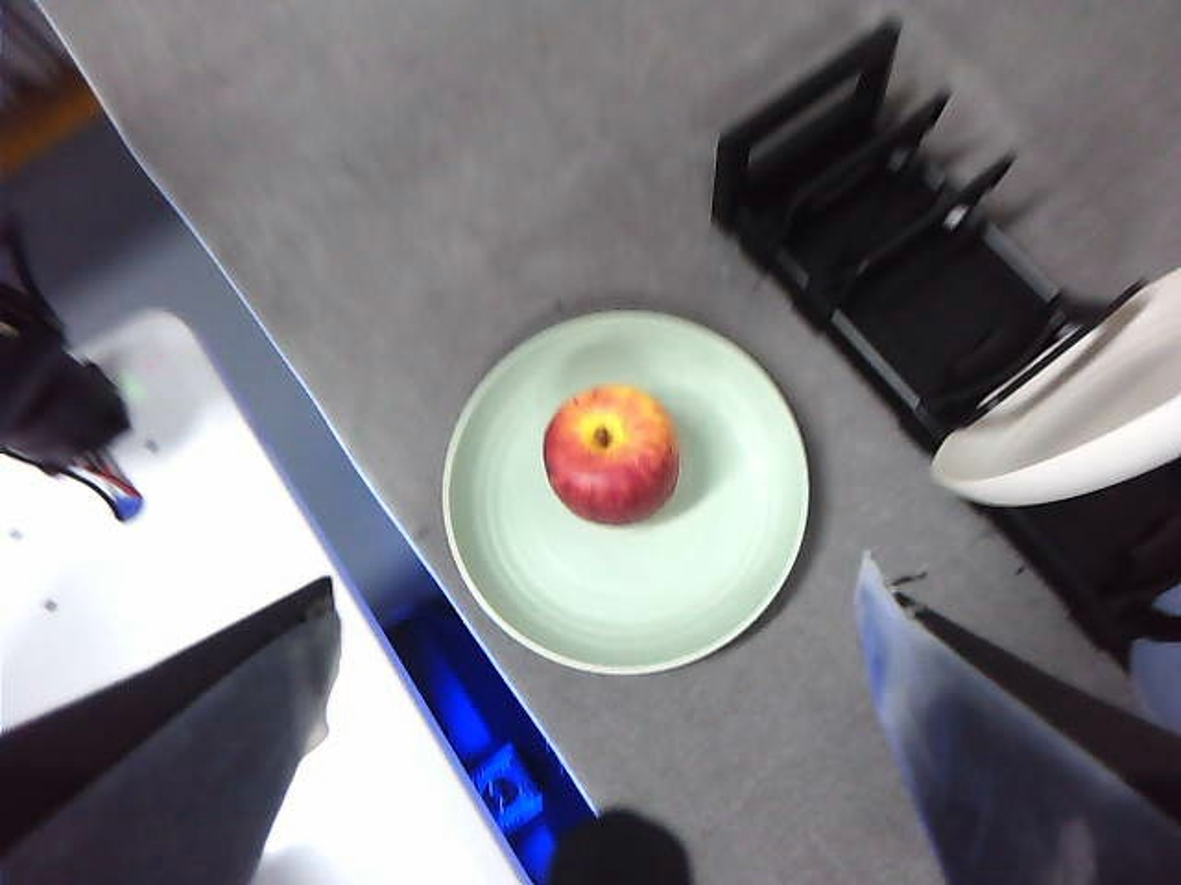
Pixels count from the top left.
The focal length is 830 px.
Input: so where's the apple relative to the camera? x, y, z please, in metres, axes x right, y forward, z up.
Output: (0.004, 0.410, -0.010)
